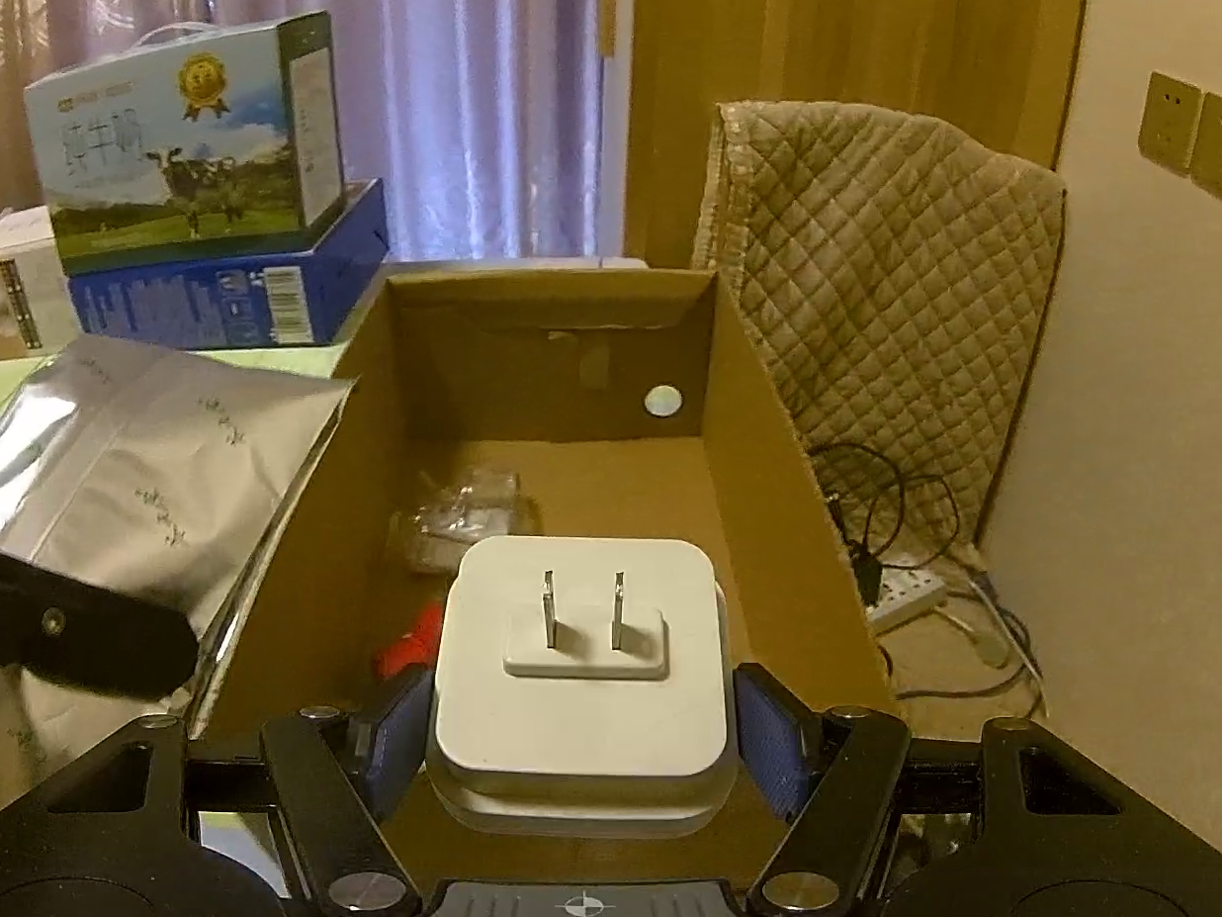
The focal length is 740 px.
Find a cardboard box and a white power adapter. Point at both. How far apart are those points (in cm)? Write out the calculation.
Cardboard box: pixel (208, 135), depth ~ 50.4 cm
White power adapter: pixel (581, 711), depth ~ 12.2 cm
Gap across the image ~ 45.8 cm
Depth gap = 50.4 - 12.2 = 38.2 cm
Straight-line distance = sqrt(gap across the image**2 + depth gap**2) = sqrt(45.8**2 + 38.2**2) = 59.6 cm
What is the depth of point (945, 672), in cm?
75.2
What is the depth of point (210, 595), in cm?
15.1
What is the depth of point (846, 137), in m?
0.65
